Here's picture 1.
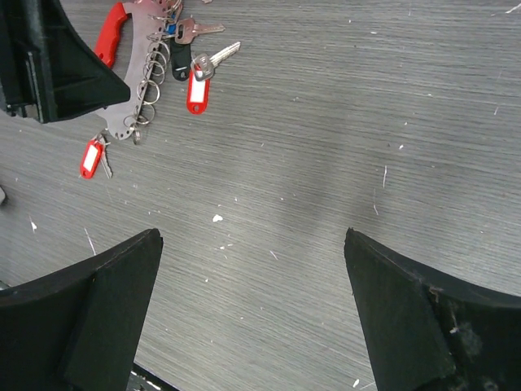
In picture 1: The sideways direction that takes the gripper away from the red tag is right.
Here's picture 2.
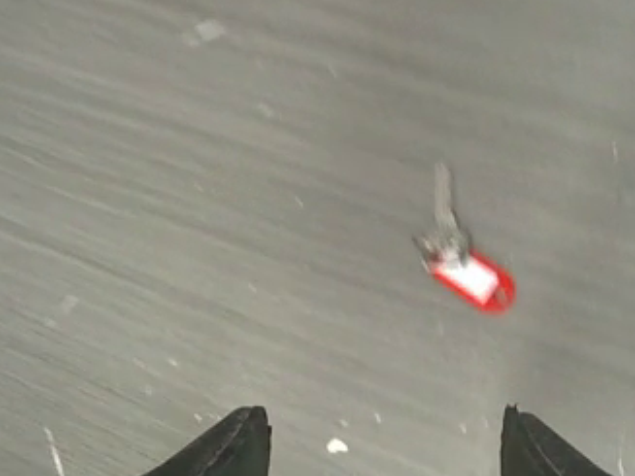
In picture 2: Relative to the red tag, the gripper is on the left.
